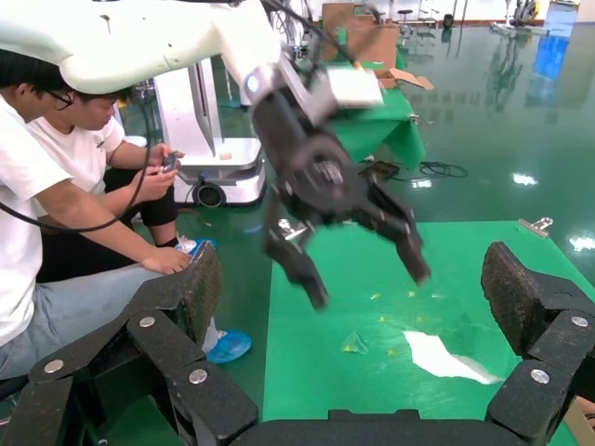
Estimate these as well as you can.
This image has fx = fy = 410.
From where the picture was taken, the surface at (469, 76) is about 3.91 meters away.
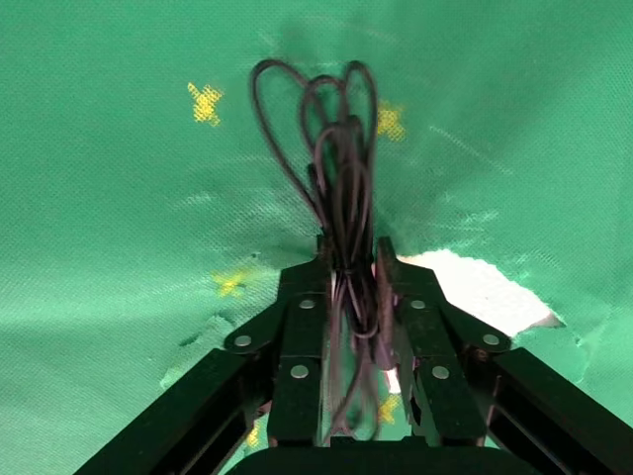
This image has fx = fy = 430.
From where the picture was taken, the surface at (288, 399) is about 0.08 meters away.
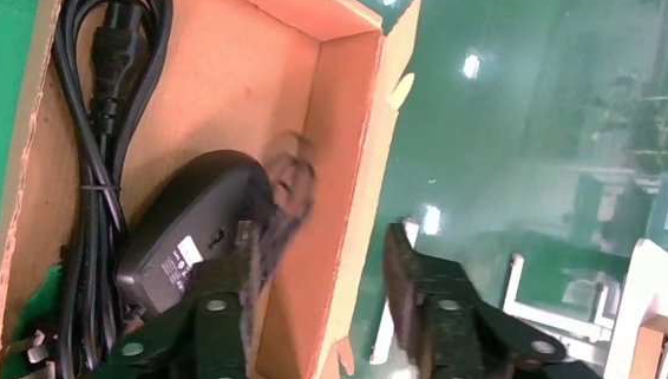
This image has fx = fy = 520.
From where the picture was taken, the surface at (215, 282) is about 0.12 meters away.
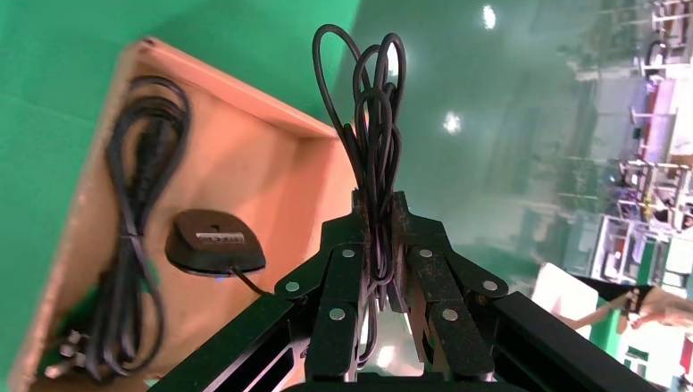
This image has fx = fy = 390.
From where the picture was taken, the surface at (663, 67) is about 3.31 meters away.
